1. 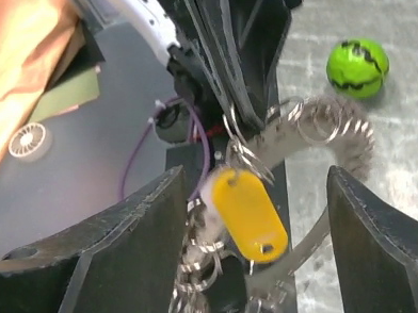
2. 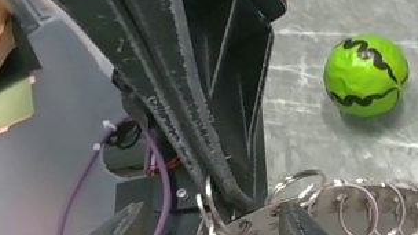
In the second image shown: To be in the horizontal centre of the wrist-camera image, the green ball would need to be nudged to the left.
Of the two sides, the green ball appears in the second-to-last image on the right.
